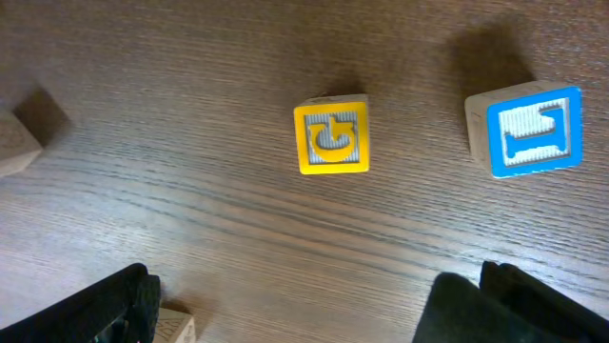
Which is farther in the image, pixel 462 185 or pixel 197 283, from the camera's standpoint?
pixel 197 283

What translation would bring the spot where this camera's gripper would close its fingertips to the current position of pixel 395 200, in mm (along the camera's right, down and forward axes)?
(51, -19, 72)

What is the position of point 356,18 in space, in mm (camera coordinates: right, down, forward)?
(25, -70, 141)

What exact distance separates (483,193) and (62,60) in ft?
0.812

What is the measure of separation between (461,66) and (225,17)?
0.377ft

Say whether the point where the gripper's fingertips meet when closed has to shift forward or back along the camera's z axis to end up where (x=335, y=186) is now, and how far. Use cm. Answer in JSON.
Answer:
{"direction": "forward", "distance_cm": 7.6}

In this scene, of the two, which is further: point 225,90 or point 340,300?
point 340,300

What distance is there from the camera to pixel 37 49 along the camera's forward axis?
0.181 m

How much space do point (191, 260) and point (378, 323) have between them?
0.428 ft

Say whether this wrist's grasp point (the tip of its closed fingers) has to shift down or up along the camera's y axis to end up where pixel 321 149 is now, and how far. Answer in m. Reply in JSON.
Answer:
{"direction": "up", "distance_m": 0.044}

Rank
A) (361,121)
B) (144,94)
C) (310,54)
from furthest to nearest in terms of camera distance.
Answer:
(144,94)
(310,54)
(361,121)

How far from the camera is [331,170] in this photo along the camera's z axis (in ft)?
0.446

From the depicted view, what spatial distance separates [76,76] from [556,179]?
0.871ft

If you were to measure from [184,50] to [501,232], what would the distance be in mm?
193

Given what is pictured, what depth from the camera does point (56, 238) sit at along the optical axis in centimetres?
23.2

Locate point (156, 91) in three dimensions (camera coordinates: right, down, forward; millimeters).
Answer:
(-83, -45, 175)

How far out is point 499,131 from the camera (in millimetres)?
117

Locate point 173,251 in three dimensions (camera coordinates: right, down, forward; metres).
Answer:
(-0.088, 0.055, 0.212)

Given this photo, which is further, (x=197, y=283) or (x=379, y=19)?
(x=197, y=283)

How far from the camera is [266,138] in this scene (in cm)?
17.0

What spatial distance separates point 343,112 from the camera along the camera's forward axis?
12.7 centimetres

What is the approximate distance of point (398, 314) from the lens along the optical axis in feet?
0.627

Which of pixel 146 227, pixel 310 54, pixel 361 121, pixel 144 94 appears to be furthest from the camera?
pixel 146 227

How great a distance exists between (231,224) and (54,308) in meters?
0.131

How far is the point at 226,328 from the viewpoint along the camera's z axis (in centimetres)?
22.6

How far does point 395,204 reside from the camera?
167mm

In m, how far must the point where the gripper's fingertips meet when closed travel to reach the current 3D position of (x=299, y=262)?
0.101
